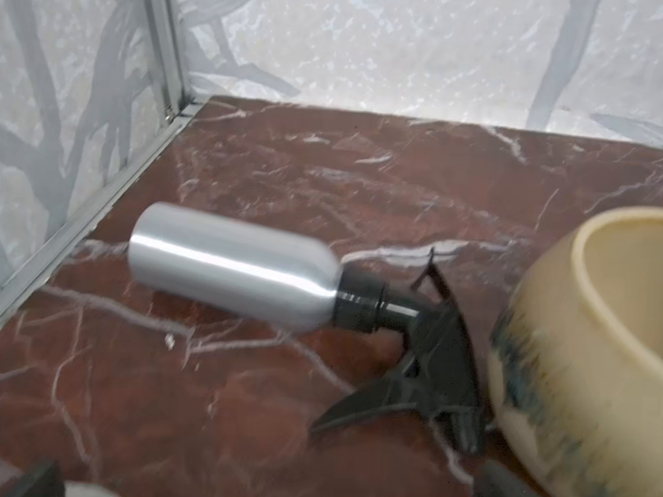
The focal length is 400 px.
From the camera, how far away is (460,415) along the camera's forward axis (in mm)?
183

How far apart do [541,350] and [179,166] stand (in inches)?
11.40

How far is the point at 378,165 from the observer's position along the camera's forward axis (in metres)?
0.350

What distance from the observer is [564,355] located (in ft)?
0.459

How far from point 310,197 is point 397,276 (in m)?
0.094

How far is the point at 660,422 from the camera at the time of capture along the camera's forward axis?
12.2 cm

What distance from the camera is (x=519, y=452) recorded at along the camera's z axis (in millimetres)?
164

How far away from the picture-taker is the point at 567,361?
0.455 ft

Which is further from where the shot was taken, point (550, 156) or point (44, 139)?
point (550, 156)

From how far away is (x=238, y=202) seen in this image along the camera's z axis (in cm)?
30.3

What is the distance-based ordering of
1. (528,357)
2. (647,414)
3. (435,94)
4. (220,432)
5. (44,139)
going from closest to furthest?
1. (647,414)
2. (528,357)
3. (220,432)
4. (44,139)
5. (435,94)

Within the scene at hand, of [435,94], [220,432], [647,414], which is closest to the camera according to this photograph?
[647,414]

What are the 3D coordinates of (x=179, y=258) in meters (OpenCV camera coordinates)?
(-0.080, 0.005, 0.203)

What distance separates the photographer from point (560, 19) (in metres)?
0.386

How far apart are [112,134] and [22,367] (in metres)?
0.268

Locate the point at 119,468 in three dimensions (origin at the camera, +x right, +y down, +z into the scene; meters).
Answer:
(-0.093, 0.091, 0.165)

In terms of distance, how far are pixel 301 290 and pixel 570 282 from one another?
108 millimetres

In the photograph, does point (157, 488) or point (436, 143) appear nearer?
point (157, 488)

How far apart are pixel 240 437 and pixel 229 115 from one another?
308mm

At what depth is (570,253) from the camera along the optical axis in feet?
0.495

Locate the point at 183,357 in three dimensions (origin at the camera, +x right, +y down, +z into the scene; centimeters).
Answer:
(-8.0, 5.4, 20.6)

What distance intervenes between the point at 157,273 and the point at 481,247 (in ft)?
0.682

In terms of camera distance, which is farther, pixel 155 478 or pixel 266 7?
pixel 266 7
